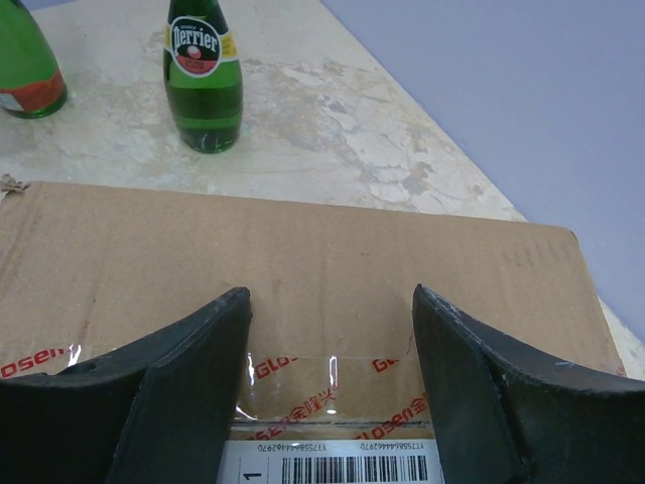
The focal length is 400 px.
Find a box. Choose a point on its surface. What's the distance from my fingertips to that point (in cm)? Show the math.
Where the fingertips would meet: at (326, 296), depth ~ 14.9 cm
Box: at (104, 266), depth ~ 14.7 cm
Ahead = object depth - fingertip depth = 14.7 - 14.9 = -0.2 cm
Right of the fingertips ~ -8.3 cm
Down from the fingertips ~ -1.1 cm
Straight-line distance = sqrt(ahead**2 + right**2 + down**2) = sqrt((-0.2)**2 + (-8.3)**2 + (-1.1)**2) = 8.4 cm
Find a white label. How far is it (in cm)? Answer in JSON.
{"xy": [285, 461], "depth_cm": 12.2}
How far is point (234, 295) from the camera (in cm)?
13.3
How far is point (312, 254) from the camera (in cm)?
16.0
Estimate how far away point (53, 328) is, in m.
0.14
